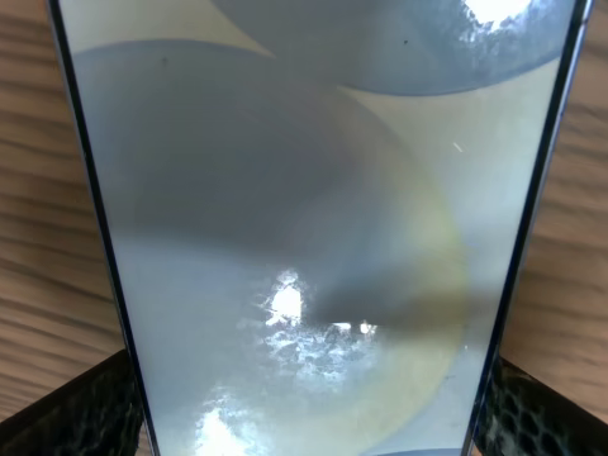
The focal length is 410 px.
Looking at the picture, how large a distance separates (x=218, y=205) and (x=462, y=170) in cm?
3.9

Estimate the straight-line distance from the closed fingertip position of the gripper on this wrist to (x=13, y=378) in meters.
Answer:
0.076

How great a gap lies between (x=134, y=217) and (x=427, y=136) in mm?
49

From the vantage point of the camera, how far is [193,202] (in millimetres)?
68

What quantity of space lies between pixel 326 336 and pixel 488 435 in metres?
0.047

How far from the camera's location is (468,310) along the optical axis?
74mm

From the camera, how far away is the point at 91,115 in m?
0.064

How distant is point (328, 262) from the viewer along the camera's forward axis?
70 mm

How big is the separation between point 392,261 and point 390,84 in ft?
0.094

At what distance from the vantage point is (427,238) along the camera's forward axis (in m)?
0.067

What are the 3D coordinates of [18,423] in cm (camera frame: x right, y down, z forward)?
(-4.3, 2.9, 6.2)

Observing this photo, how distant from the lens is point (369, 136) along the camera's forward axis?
61 mm

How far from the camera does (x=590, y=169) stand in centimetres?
7.3

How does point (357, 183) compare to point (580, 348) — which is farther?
point (580, 348)

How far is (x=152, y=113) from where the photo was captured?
0.063 metres

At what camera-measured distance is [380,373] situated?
80mm

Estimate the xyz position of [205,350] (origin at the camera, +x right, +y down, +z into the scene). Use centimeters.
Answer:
(-1.9, 2.3, 7.9)

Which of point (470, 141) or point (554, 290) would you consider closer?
point (470, 141)

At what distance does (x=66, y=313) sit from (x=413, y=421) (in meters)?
0.081

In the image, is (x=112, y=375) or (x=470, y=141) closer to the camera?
(x=470, y=141)

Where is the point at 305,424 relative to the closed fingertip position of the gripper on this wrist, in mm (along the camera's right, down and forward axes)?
(-2, 8, -8)

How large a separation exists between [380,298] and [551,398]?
0.035 meters

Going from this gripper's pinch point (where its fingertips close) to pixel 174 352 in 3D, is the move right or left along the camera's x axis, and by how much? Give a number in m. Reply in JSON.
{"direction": "left", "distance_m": 0.027}

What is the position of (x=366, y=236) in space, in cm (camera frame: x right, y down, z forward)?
(1.0, 0.1, 6.8)
